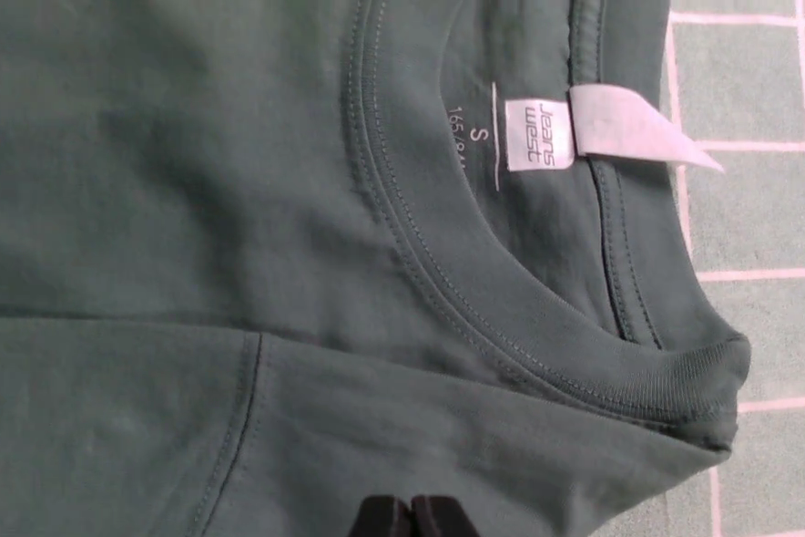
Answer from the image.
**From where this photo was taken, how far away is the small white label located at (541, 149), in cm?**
23.5 cm.

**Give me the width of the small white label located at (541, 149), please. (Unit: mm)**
19 mm.

